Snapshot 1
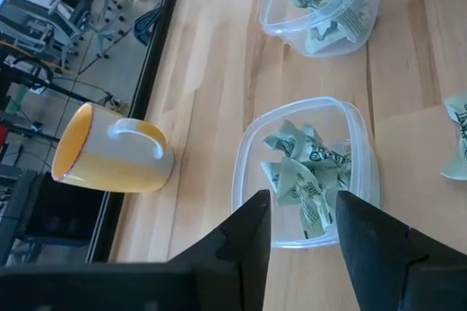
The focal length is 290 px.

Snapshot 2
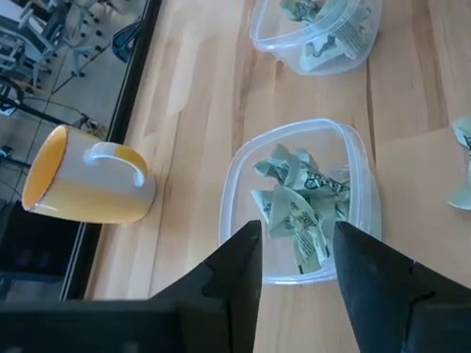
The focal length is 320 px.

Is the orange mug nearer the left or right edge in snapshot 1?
left
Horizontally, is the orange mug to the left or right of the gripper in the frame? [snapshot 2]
left
